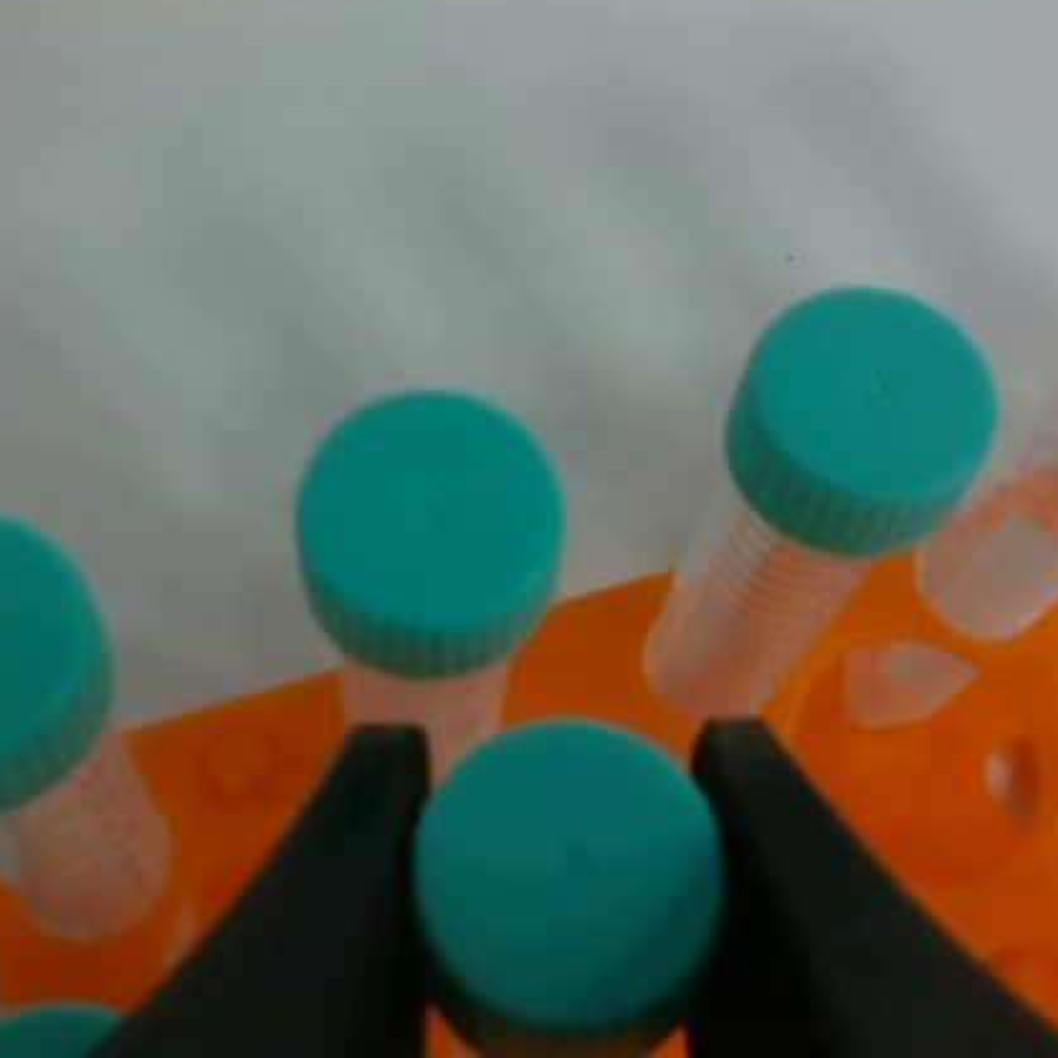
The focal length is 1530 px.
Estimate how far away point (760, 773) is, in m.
0.109
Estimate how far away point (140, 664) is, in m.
0.225
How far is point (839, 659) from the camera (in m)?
0.195
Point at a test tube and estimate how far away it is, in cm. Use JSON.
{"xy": [570, 877], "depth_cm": 9.6}
